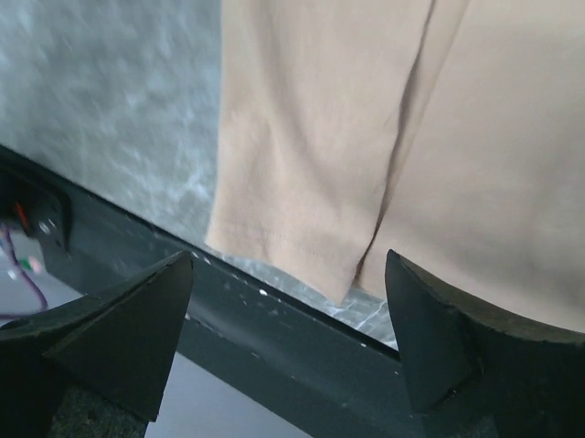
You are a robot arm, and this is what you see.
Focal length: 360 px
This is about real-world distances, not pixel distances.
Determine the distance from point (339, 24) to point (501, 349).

Close to 6.4 in.

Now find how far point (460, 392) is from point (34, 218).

My estimate is 16.2 in.

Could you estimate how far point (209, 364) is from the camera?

Estimated at 12.6 in.

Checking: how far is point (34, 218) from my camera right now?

Around 14.0 in.

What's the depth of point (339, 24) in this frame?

It's roughly 6.9 in from the lens.

